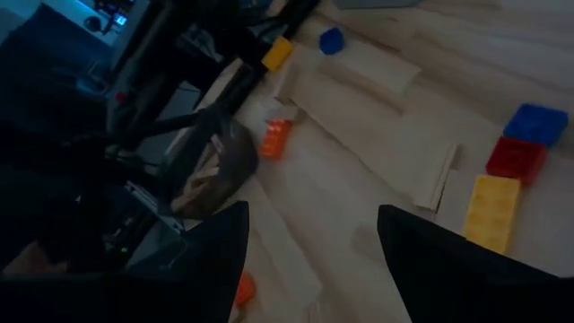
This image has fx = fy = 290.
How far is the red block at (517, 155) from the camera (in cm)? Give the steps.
True span ≈ 3.2 cm
Opposite edges: (511, 177), (522, 141)
Span in the image = √((522 - 511)² + (177 - 141)²) = 38 px
Depth = focal length · true span / span in the image = 290 · 3.2 / 38 = 24.4 cm
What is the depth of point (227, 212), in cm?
9.5
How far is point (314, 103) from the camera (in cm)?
46.9
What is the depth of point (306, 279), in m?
0.358
